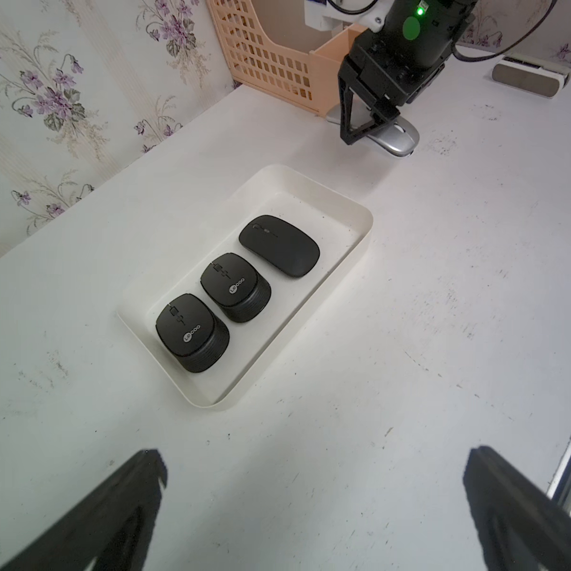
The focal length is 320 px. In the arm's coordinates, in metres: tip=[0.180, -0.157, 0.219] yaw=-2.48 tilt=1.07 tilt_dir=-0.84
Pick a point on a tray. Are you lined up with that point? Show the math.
Tray: at (280, 193)
Where the gripper would land if it went straight down: (351, 495)
Error right in the picture ~ -0.077 m
Error up in the picture ~ 0.350 m
Picture right, in the arm's axes = (cos(yaw), sin(yaw)) = (cos(-2.48), sin(-2.48)) = (-0.789, -0.614)
Picture up, in the arm's axes = (-sin(yaw), cos(yaw)) = (0.614, -0.789)
Move = error right * picture right + error up * picture up = -0.077 * (-0.789, -0.614) + 0.350 * (0.614, -0.789) = (0.276, -0.229) m
Target = tip + move = (0.180, -0.157) + (0.276, -0.229) = (0.456, -0.386) m
Length of the move = sqrt(0.276**2 + (-0.229)**2) = 0.359 m
Lined up (within 0.02 m)? 0.359 >= 0.02, so no
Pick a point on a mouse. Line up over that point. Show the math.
Mouse: at (268, 236)
Where the gripper would land if it went straight down: (351, 495)
Error right in the picture ~ -0.083 m
Error up in the picture ~ 0.256 m
Picture right, in the arm's axes = (cos(yaw), sin(yaw)) = (cos(-2.48), sin(-2.48)) = (-0.789, -0.614)
Picture up, in the arm's axes = (-sin(yaw), cos(yaw)) = (0.614, -0.789)
Move = error right * picture right + error up * picture up = -0.083 * (-0.789, -0.614) + 0.256 * (0.614, -0.789) = (0.223, -0.151) m
Target = tip + move = (0.180, -0.157) + (0.223, -0.151) = (0.403, -0.308) m
Length of the move = sqrt(0.223**2 + (-0.151)**2) = 0.269 m
Lined up before the move (within 0.02 m)? 0.269 >= 0.02, so no
